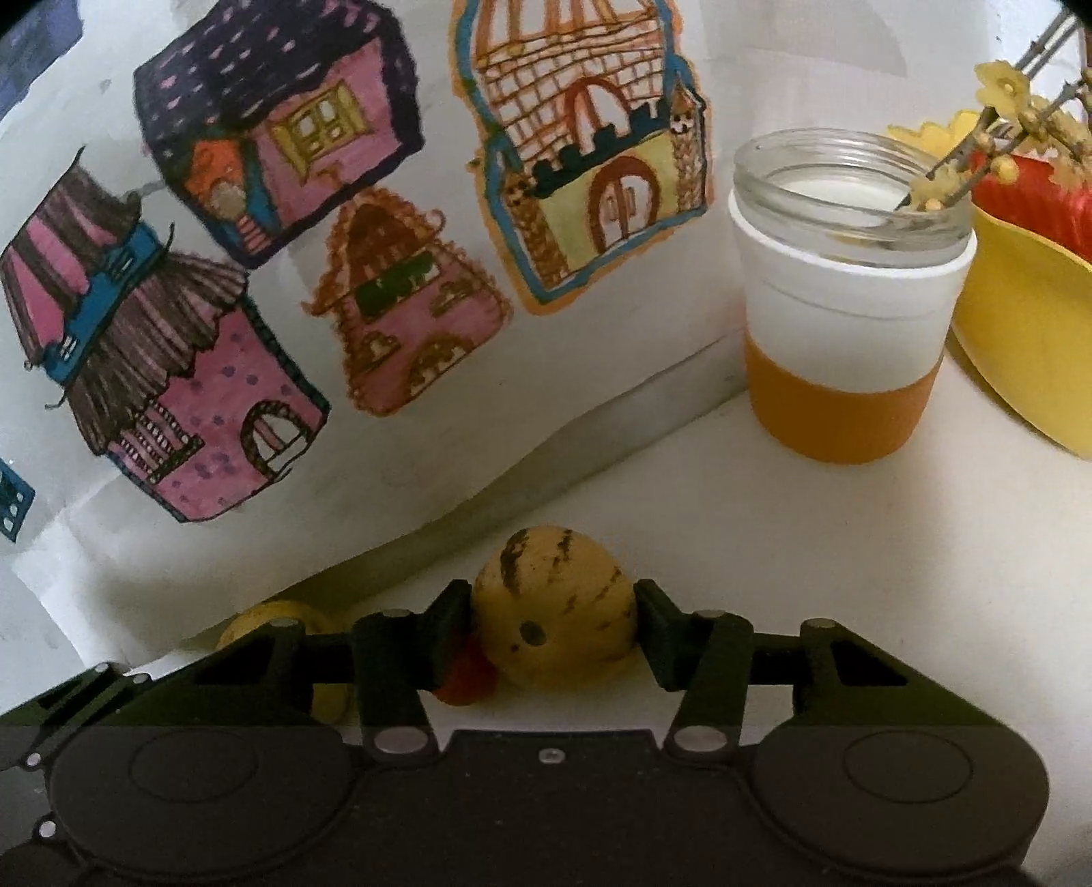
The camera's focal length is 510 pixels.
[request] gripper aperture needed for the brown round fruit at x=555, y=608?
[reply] 3.9 cm.
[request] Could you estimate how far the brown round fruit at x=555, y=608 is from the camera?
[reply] 11.5 cm.
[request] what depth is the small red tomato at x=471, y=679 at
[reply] 15.4 cm.
